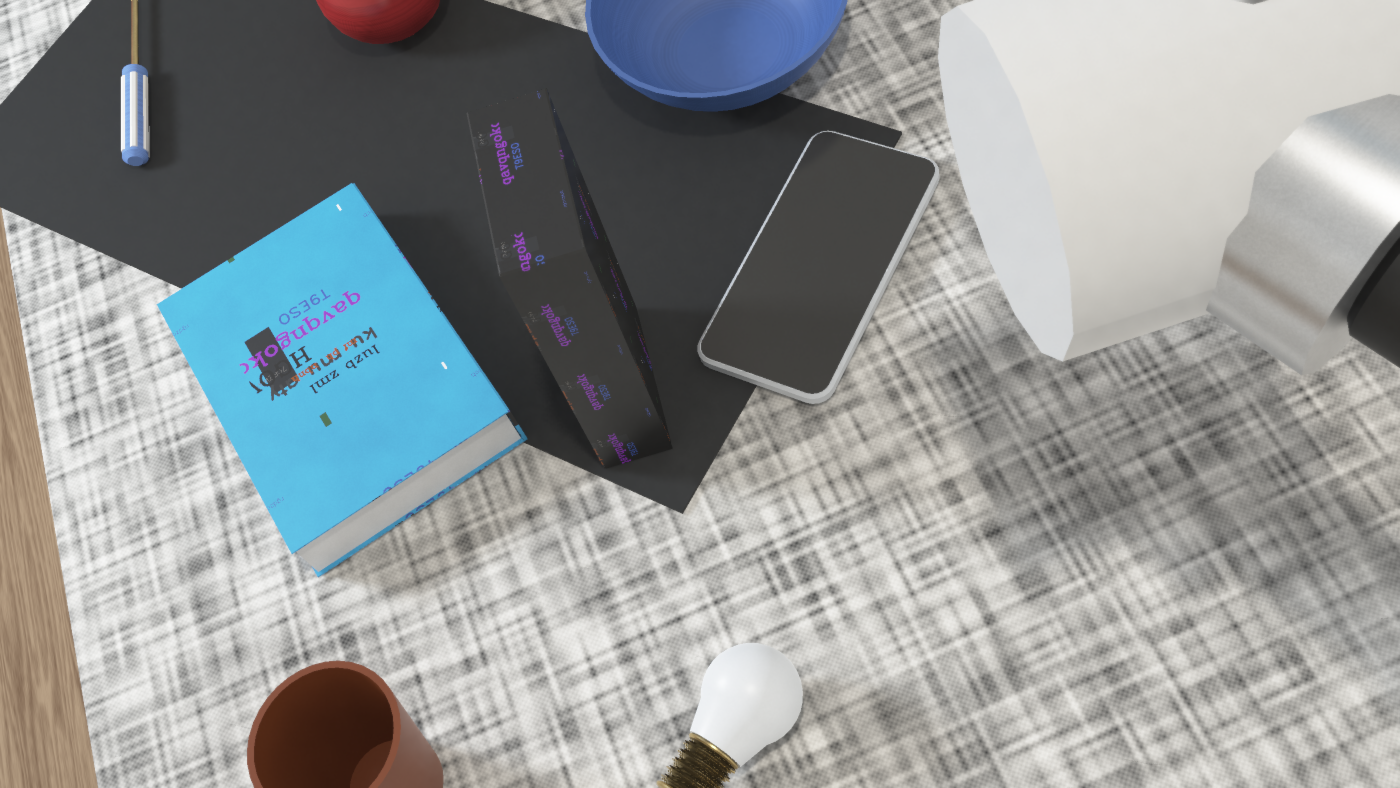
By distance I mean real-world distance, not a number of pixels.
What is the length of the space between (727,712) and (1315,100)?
341 millimetres

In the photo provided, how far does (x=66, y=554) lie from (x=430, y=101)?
0.320 m

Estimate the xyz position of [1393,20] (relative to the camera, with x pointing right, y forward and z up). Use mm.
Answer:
(181, 375, 97)

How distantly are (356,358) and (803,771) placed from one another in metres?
0.301

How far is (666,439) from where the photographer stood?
695 millimetres

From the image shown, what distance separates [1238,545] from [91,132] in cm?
69.3

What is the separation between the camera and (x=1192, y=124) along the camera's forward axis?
0.376m

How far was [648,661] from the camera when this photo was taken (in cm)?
65.8

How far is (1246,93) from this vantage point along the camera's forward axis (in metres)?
0.376

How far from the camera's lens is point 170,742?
26.80 inches

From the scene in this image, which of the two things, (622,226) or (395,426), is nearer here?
(395,426)

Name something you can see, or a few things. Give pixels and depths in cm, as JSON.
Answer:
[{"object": "screwdriver", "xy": [135, 102], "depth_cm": 86.3}, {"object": "book", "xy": [338, 379], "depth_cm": 72.1}]

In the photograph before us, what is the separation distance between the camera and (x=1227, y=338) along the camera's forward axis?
2.241 ft

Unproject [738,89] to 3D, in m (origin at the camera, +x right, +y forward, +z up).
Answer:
(0.020, 0.743, 0.157)

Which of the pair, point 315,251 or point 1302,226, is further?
point 315,251

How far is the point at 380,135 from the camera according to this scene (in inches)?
32.92

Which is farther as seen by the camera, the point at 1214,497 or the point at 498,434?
the point at 498,434

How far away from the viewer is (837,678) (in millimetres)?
638
